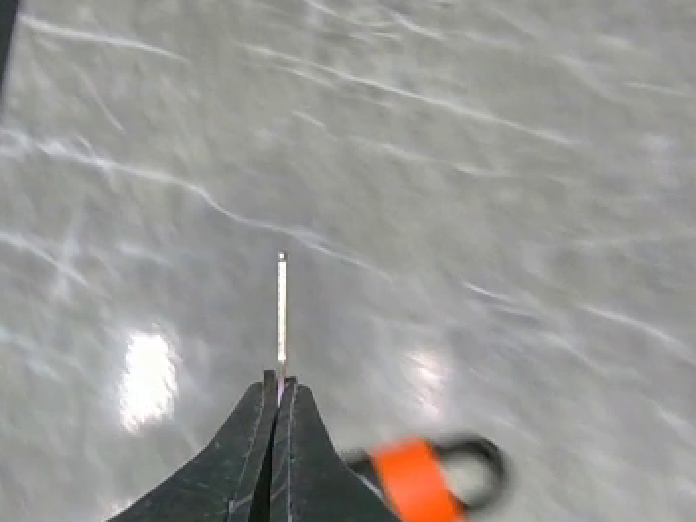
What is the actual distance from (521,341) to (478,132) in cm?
12.0

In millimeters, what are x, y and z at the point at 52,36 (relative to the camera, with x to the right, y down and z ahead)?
(-174, -132, 455)

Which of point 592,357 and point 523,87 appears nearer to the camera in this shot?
point 592,357

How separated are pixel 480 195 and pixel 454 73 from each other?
80 millimetres

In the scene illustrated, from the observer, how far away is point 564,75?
0.439 metres

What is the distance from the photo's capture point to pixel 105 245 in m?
0.391

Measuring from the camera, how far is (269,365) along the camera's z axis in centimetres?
36.2

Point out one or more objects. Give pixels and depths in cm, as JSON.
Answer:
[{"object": "key blade", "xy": [282, 314], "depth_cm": 36.9}]

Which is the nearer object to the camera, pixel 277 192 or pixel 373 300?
pixel 373 300

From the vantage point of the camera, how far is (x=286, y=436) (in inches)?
4.34

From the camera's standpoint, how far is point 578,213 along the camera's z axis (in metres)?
0.399

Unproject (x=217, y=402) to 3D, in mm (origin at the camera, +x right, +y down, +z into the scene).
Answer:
(-60, 66, 353)

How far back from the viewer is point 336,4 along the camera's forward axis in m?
0.464

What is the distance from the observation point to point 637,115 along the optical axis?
0.427 meters

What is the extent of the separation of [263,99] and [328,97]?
0.036 metres

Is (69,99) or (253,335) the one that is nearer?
(253,335)

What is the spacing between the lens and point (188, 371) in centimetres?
36.0

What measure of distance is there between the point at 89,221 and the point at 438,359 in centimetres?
19.1
